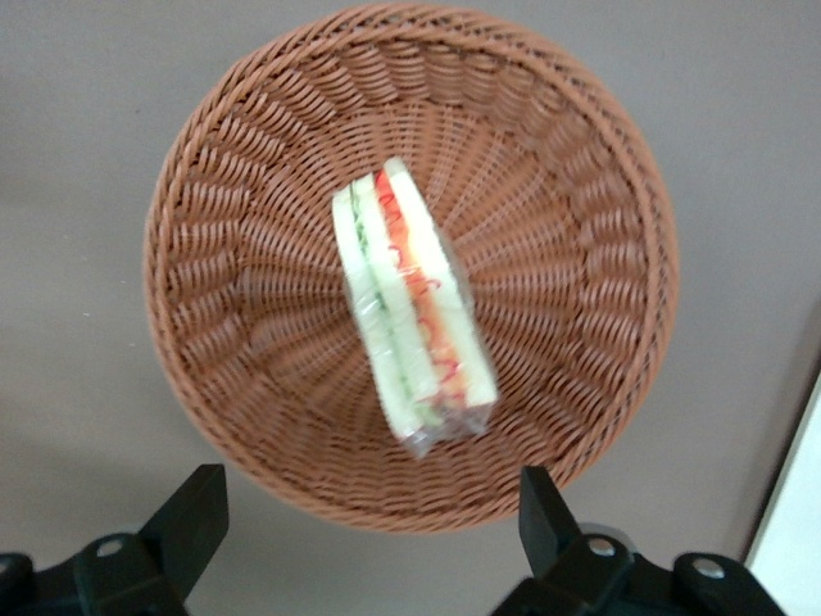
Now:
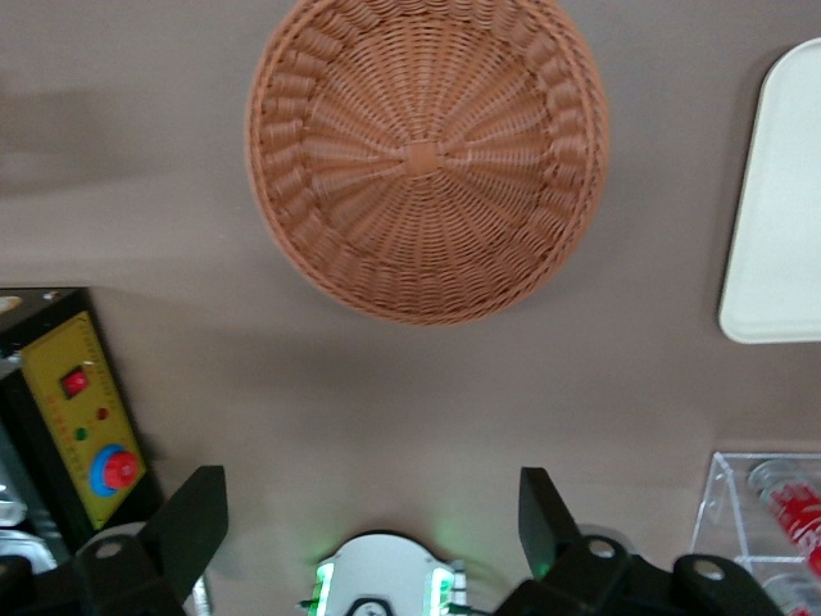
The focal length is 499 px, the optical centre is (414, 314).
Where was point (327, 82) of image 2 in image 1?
[301, 153]
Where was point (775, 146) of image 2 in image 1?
out of view
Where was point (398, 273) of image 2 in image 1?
[328, 434]
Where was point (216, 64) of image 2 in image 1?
[152, 86]
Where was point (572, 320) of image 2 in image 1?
hidden
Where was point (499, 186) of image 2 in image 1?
[499, 351]
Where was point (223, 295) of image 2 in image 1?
[60, 399]
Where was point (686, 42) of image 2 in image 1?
[764, 239]
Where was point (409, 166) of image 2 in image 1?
hidden
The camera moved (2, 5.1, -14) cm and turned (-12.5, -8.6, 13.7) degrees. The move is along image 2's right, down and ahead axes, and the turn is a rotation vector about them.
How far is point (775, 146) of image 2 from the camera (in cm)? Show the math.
Same point in image 1: out of view, so can't triangulate
Depth: about 42.0 cm
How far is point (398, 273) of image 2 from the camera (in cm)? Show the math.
Same point in image 1: (328, 434)
Lens distortion: small
Corrected for the turn = (328, 434) rotated by (12.5, 8.6, -13.7) degrees = (422, 330)
Parallax in y = 330 - 273 = 57 px
Pixels from centre = 330 - 314 = 16 px
Depth = (focal length * move down - pixels from centre * move ahead) / parallax = (499 * 5.1 - 16 * (-14)) / 57 = (2544.9 - (-224)) / 57 = 2768.9 / 57 = 48.6 cm
